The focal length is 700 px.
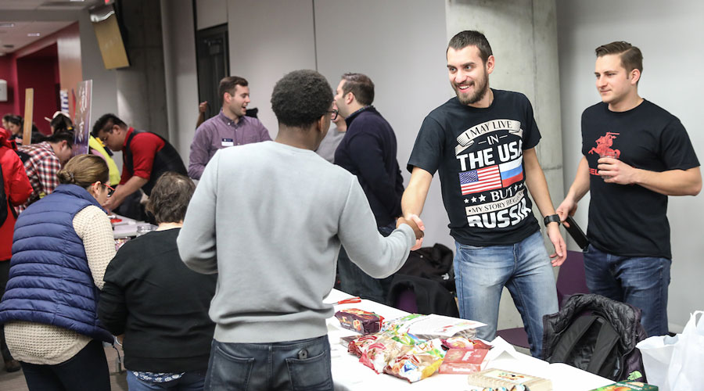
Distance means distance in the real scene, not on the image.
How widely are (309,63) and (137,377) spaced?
5.18 m

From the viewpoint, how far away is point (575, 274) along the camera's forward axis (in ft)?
12.5

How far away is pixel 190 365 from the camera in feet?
7.99

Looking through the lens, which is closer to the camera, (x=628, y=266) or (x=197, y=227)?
(x=197, y=227)

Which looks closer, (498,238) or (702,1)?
(498,238)

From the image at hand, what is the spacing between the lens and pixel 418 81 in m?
5.66

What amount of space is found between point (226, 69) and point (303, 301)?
8.27 metres

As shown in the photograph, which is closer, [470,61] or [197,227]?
[197,227]

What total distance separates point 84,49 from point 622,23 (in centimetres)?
1130

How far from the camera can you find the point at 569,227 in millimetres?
3115

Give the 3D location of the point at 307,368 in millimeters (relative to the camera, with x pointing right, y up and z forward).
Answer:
(-113, -435, 1766)

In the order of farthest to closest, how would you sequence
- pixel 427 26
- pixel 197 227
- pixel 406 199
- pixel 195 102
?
pixel 195 102, pixel 427 26, pixel 406 199, pixel 197 227

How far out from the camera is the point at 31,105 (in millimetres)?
6664

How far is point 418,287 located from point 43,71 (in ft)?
61.9

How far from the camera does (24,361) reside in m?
2.79

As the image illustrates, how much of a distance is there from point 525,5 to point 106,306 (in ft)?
9.96

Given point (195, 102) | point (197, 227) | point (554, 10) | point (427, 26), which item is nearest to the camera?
point (197, 227)

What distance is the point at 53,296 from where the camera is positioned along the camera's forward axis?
2703 mm

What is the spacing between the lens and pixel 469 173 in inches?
109

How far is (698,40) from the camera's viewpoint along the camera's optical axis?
12.4ft

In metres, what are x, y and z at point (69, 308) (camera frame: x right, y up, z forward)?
(-1.09, -0.44, 2.71)

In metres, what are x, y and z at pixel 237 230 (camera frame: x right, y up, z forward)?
(-0.28, -0.09, 1.72)

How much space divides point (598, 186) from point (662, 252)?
1.26 feet
